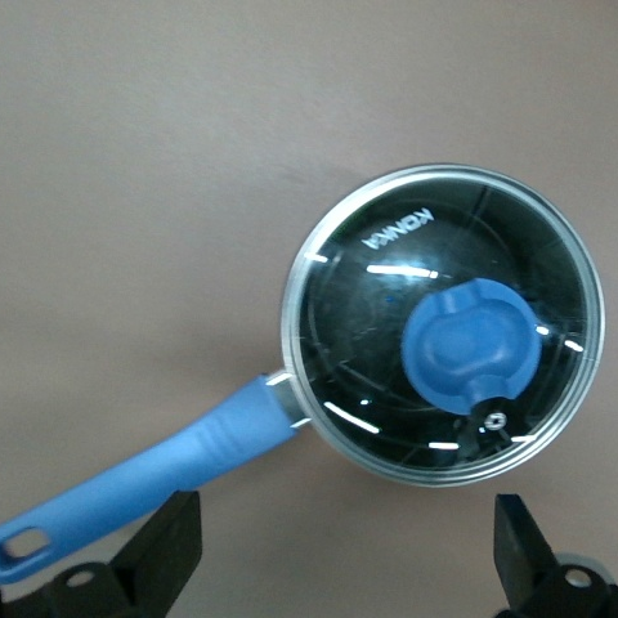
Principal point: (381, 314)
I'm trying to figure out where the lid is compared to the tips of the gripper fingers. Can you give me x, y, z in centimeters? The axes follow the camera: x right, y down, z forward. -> (3.7, -6.7, 4.5)
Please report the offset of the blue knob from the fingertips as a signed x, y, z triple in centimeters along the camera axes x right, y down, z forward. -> (4.8, -4.7, 4.9)
